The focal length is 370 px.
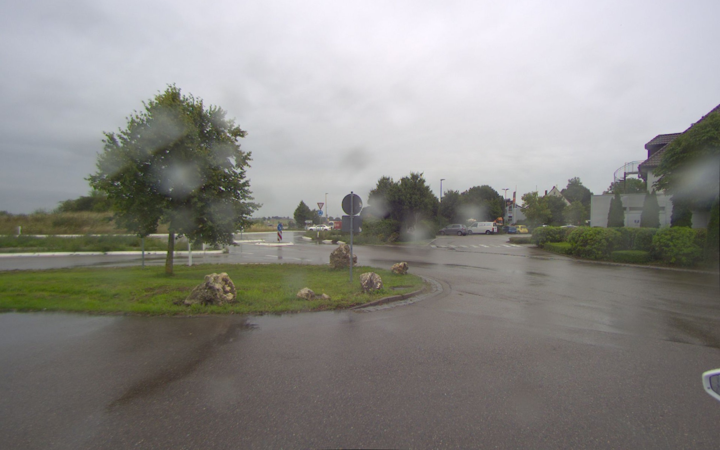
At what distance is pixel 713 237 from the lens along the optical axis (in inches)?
613

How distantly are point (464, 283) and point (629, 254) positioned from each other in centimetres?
1300

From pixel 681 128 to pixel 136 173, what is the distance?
968 inches

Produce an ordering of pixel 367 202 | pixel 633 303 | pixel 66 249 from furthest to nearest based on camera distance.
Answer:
1. pixel 367 202
2. pixel 66 249
3. pixel 633 303

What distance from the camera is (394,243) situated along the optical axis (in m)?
30.2

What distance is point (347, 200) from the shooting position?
10.5 m

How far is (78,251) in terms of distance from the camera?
2240 cm

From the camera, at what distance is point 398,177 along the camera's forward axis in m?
36.8

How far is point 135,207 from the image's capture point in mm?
11716

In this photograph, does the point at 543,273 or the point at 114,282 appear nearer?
the point at 114,282

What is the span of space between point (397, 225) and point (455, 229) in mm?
15878

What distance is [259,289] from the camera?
27.4ft

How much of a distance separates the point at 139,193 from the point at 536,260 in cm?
1573

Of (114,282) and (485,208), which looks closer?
(114,282)

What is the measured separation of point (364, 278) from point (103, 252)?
21.0 metres

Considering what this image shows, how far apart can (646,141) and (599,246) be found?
2507 centimetres

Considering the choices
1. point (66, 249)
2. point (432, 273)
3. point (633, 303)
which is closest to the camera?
point (633, 303)

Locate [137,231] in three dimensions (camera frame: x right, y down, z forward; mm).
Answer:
(-7301, 130, 11979)

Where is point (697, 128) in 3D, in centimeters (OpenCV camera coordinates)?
(1698, -484, 1874)

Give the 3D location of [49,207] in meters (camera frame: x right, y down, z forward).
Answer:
(-44.37, -2.70, 52.26)

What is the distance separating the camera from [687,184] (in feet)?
62.3

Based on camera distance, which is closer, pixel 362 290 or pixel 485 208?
pixel 362 290

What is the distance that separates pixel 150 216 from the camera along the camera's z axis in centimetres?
1157
